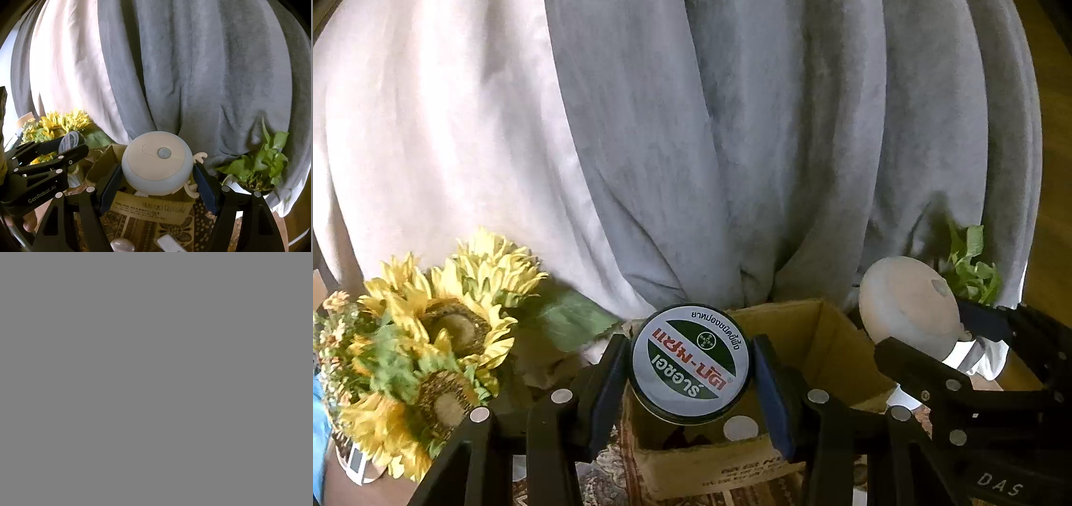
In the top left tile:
Give the depth of pixel <209, 91> relative to the camera. [mm] No need to be exact. Don't use digits.
=> two hundred twelve millimetres
Find the distance between pixel <185, 40> and the camera. [mm] No need to be exact. Don't use digits.
=> two hundred nine millimetres
Which object has the greater depth, the domed night light located at <155, 163> or pixel <120, 110>?
=> pixel <120, 110>
